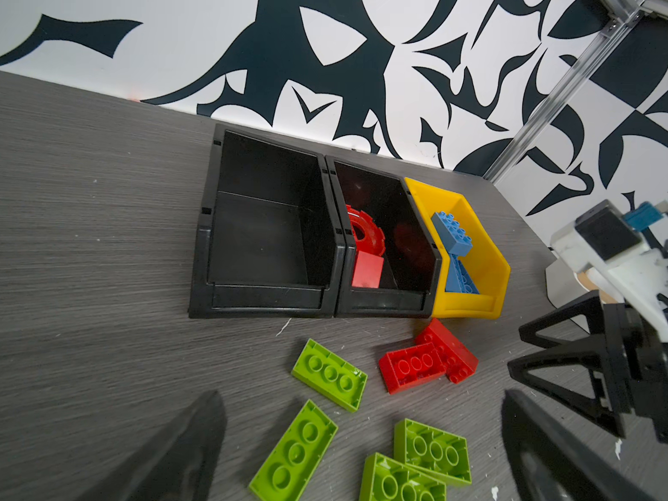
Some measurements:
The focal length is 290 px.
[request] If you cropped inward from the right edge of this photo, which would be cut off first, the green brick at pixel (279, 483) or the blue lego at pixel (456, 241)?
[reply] the blue lego
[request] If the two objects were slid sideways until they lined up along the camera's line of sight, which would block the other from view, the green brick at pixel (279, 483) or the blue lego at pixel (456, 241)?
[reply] the green brick
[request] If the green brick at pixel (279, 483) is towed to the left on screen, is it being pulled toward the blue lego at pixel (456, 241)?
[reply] no
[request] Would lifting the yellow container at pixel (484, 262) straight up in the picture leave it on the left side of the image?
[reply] no
